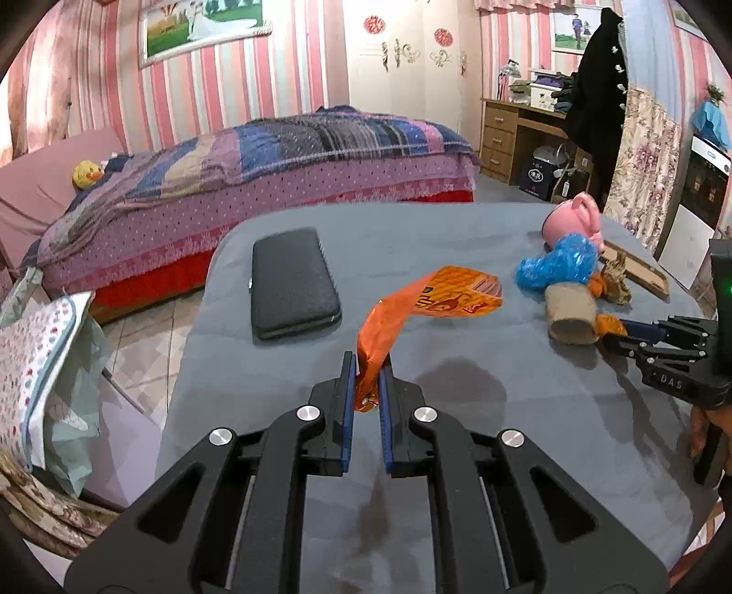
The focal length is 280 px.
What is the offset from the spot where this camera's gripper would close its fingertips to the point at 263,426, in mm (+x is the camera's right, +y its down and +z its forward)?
(-69, 58, 37)

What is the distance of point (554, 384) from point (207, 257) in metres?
1.093

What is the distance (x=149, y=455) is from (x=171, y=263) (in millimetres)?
707

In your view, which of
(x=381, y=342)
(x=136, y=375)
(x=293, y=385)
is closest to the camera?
(x=381, y=342)

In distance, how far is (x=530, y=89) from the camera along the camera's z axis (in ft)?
5.550

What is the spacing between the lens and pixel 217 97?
1.942m

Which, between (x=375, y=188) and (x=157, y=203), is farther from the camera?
(x=375, y=188)

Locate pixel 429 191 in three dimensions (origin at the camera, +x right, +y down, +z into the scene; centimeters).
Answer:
(28.5, -44.2, 118.9)

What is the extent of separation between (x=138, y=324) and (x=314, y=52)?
2800mm

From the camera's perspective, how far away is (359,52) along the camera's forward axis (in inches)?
69.16

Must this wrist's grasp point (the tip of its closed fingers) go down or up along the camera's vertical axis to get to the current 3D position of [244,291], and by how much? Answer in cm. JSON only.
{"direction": "up", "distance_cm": 3.3}

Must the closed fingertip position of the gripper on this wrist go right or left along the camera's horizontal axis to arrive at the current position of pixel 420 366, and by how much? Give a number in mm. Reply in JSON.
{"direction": "right", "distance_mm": 41}

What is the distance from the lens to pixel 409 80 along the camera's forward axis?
205.3 cm

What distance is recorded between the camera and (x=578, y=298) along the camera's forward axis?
20.4 cm

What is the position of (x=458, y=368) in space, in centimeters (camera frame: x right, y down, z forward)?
(7.0, 5.9, 20.0)

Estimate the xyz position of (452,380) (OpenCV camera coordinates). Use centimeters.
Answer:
(6.3, 6.6, 19.3)

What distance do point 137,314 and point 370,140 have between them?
125.5cm

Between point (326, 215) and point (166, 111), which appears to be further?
point (166, 111)

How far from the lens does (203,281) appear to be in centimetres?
99.4

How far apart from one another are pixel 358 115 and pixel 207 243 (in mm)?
1082

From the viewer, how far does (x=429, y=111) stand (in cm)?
231.5

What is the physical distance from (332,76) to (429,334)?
2.913 m

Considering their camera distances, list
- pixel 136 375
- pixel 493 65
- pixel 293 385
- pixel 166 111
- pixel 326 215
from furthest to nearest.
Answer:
pixel 493 65
pixel 166 111
pixel 136 375
pixel 326 215
pixel 293 385

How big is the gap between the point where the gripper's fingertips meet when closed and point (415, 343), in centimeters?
9.9

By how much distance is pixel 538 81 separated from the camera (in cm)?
156.4

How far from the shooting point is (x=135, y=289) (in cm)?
86.4
